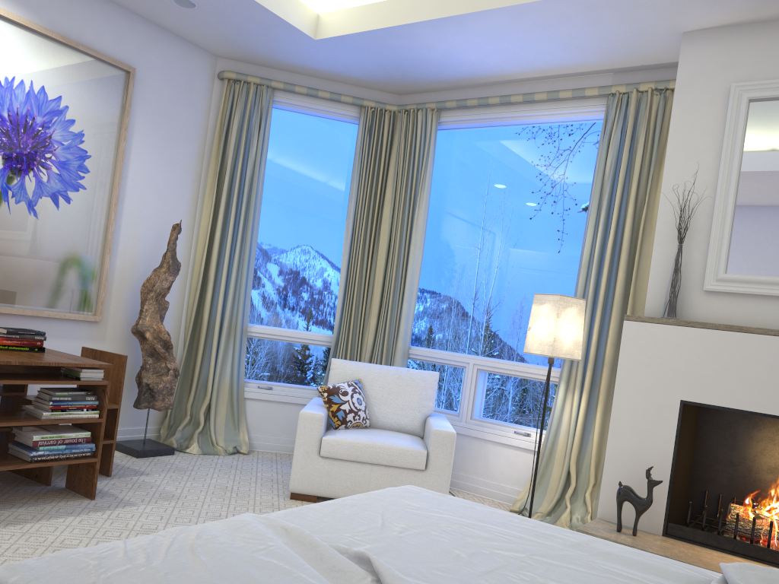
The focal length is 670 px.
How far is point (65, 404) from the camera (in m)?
2.889
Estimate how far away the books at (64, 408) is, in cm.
290.1
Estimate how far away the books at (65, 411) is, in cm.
289.9
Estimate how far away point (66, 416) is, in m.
2.891
